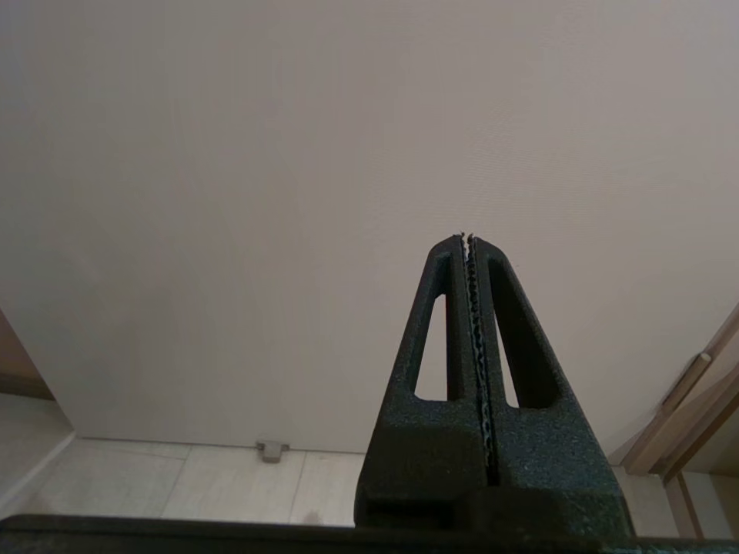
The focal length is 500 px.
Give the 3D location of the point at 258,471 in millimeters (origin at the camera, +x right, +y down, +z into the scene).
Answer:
(-190, 333, 859)

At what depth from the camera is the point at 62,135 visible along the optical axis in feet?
1.673

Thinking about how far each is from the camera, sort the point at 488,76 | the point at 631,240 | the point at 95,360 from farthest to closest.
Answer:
the point at 95,360
the point at 631,240
the point at 488,76

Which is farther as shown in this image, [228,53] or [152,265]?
[152,265]

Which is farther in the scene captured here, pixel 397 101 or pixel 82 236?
pixel 82 236

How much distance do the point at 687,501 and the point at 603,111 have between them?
0.715m

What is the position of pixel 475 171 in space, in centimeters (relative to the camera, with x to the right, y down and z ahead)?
(10.8, -10.7, 49.7)

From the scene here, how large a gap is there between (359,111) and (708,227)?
40.2cm

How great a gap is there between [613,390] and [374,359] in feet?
1.225

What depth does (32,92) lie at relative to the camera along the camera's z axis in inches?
19.01

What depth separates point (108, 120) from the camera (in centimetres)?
49.4

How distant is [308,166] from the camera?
20.02 inches

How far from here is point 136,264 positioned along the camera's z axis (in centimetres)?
61.5

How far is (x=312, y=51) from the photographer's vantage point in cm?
43.4

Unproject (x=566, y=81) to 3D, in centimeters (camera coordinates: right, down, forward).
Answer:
(17.7, -17.7, 42.8)

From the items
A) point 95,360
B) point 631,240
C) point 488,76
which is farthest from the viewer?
point 95,360

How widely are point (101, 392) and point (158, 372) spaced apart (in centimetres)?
11.7

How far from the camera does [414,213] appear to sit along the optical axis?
53.7cm

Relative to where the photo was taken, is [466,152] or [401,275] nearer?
[466,152]

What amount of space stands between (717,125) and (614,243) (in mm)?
157

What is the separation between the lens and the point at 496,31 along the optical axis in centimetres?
40.8

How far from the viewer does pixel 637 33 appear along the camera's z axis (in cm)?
39.6

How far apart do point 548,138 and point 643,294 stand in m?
0.261
